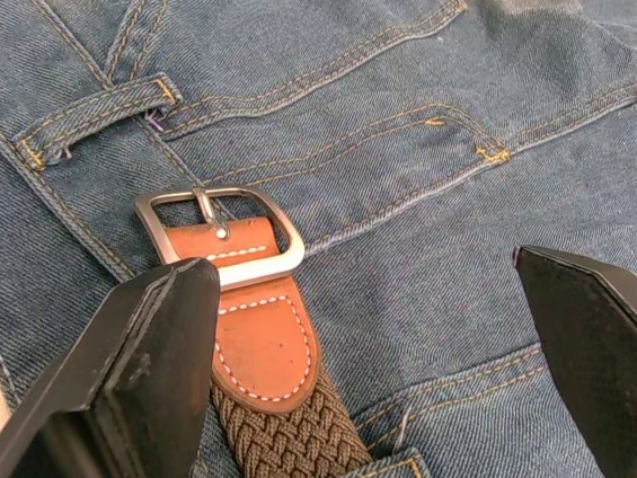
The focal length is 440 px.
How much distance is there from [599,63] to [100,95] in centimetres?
25.2

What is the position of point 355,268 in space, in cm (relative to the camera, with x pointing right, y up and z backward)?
(1.2, -1.0, -15.1)

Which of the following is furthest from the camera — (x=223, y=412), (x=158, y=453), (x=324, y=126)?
(x=324, y=126)

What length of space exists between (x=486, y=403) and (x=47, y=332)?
126 millimetres

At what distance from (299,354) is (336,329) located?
2.0cm

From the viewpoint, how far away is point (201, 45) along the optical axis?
18.4cm

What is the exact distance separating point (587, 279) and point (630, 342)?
0.013m

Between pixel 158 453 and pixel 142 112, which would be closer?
pixel 158 453

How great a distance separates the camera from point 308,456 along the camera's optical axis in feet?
0.355

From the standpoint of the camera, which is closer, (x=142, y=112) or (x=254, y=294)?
(x=254, y=294)

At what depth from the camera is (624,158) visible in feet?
0.668

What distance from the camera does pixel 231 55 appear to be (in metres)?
0.187

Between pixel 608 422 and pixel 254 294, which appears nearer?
pixel 608 422

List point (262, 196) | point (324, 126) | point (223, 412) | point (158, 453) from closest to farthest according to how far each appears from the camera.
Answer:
point (158, 453) → point (223, 412) → point (262, 196) → point (324, 126)

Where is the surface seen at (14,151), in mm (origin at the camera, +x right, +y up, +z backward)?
(-93, 27, -135)

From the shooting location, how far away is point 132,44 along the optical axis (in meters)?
0.170

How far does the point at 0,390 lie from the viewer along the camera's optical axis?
0.105 metres

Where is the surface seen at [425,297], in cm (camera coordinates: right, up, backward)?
(3.6, -2.0, -15.0)

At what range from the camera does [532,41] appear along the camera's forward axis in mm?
243

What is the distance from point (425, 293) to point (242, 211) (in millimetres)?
68

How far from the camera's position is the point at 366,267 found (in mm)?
152

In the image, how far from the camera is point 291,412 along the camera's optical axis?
0.112 m

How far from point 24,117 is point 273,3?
0.125m
